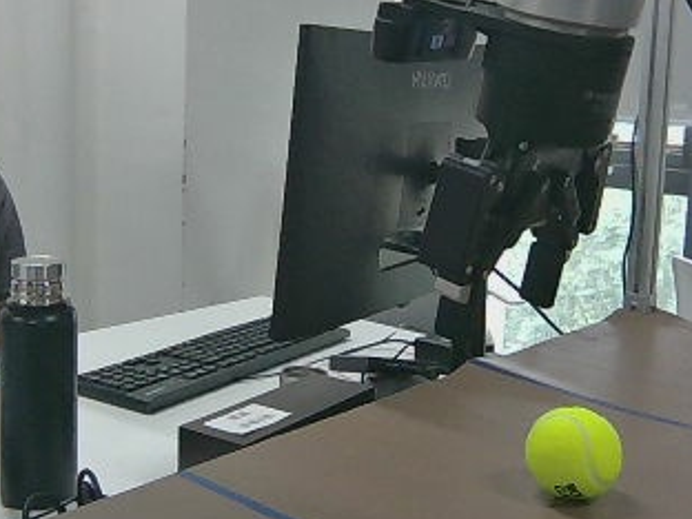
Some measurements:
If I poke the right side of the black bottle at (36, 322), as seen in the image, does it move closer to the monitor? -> no
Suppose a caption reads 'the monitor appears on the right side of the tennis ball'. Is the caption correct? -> no
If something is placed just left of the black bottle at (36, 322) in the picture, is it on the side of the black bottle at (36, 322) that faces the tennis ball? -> no
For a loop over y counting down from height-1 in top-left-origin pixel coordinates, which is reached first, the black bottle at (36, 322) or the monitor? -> the black bottle
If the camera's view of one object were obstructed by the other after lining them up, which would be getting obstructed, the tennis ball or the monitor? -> the monitor
